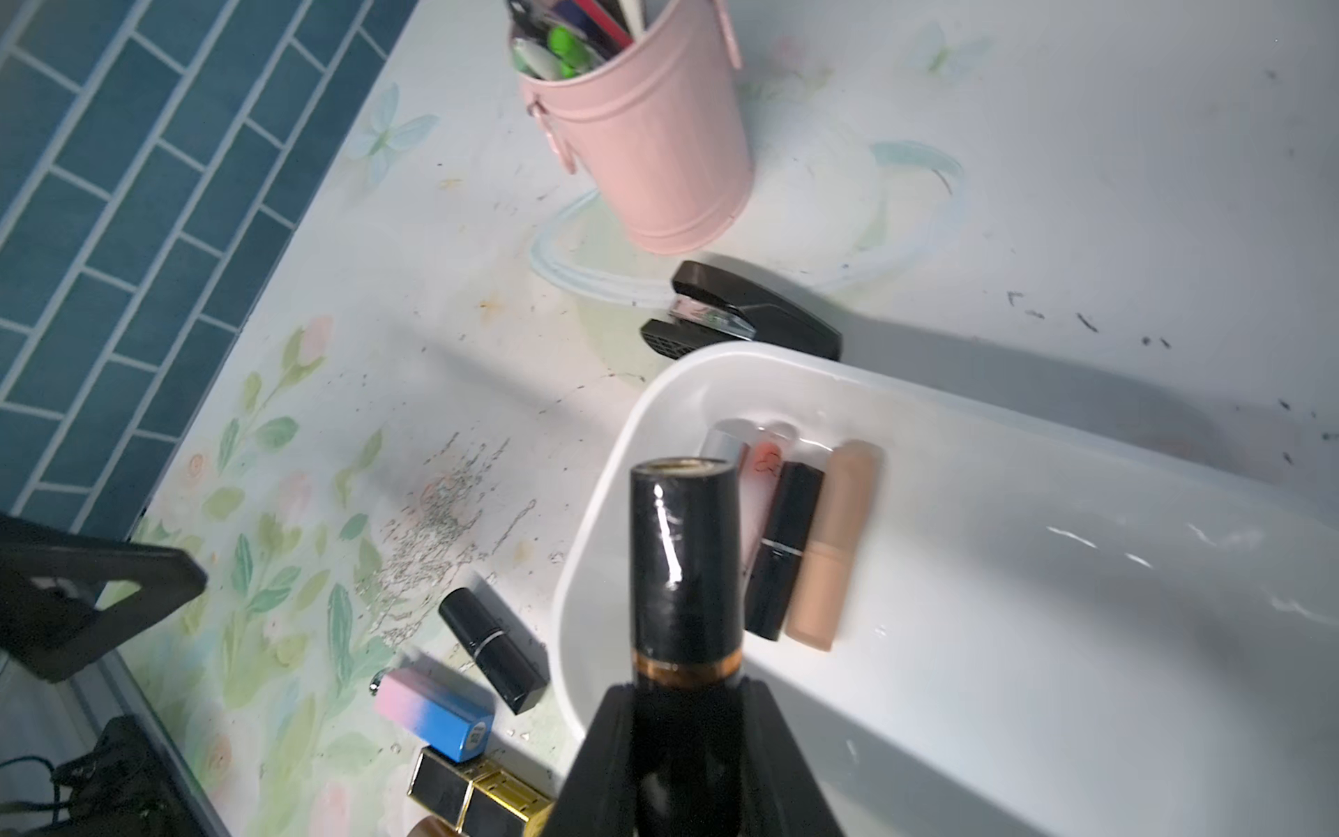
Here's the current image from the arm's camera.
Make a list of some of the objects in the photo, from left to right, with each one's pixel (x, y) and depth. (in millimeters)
1. black and gold lipstick: [477, 796], 235 mm
2. green pen: [576, 59], 203 mm
3. pink metal bucket: [658, 129], 222 mm
4. black and gold lipstick: [687, 621], 76 mm
5. black stapler: [711, 305], 263 mm
6. pink lip gloss tube: [759, 474], 234 mm
7. beige lipstick tube: [842, 513], 214 mm
8. white plastic tray: [1045, 628], 193 mm

